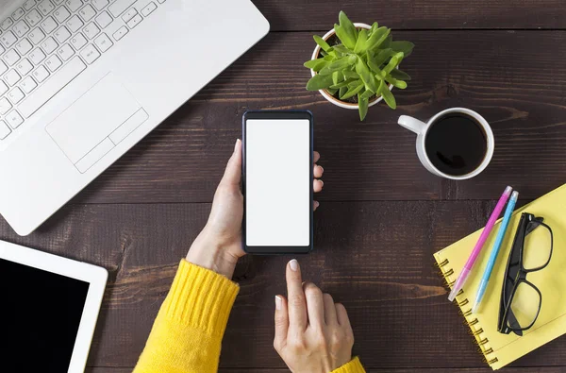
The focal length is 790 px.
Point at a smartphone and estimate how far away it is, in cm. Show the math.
Position in the image: (276, 182)
Opposite edges: (276, 252), (278, 110)
Span in pixels = sqrt((278 - 276)**2 + (252 - 110)**2) = 142 px
Real span ~ 15.6 cm
Distance = focal length * real span / span in pixels = 790 * 15.6 / 142 = 86.8 cm
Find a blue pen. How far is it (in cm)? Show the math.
Position in the image: (495, 250)
Opposite edges: (474, 313), (516, 192)
Span in pixels = sqrt((516 - 474)**2 + (313 - 192)**2) = 128 px
Real span ~ 14.6 cm
Distance = focal length * real span / span in pixels = 790 * 14.6 / 128 = 90.1 cm
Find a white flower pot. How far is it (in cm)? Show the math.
Position in the image: (326, 93)
Opposite edges: (330, 30), (352, 109)
Span in pixels = sqrt((352 - 330)**2 + (109 - 30)**2) = 82 px
Real span ~ 8.8 cm
Distance = focal length * real span / span in pixels = 790 * 8.8 / 82 = 84.8 cm
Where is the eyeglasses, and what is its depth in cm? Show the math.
Position in the image: (517, 272)
Opposite edges: (508, 333), (537, 217)
Span in pixels = sqrt((537 - 508)**2 + (333 - 217)**2) = 120 px
Real span ~ 13.7 cm
Distance = focal length * real span / span in pixels = 790 * 13.7 / 120 = 90.2 cm
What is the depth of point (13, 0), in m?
0.859
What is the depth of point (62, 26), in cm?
86.8
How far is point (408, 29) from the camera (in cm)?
90.4
